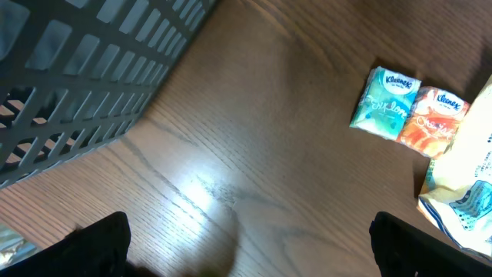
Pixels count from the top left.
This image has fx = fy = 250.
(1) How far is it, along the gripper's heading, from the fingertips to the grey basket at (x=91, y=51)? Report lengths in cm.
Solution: 9.0
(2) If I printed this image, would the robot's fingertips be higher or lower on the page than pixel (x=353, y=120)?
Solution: lower
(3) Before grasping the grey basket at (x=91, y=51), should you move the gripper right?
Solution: no
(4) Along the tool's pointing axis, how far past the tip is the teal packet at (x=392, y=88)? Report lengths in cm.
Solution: 20.8
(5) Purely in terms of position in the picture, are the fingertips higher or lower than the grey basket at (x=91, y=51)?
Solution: lower
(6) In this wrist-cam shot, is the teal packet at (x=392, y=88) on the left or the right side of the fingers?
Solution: right
